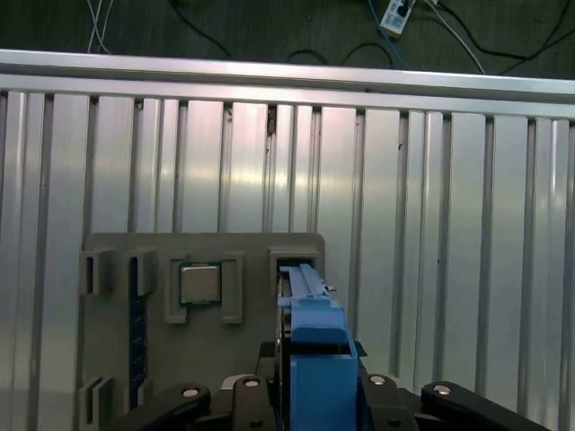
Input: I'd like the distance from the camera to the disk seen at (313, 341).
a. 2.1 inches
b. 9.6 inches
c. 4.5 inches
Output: c
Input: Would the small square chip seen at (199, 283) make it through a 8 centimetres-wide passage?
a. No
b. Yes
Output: b
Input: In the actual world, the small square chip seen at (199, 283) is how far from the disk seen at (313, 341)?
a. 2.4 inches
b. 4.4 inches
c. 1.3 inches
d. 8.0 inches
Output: d
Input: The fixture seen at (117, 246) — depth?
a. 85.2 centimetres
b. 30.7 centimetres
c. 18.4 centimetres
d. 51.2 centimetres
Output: b
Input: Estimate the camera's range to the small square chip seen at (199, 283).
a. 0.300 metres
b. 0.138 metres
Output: a
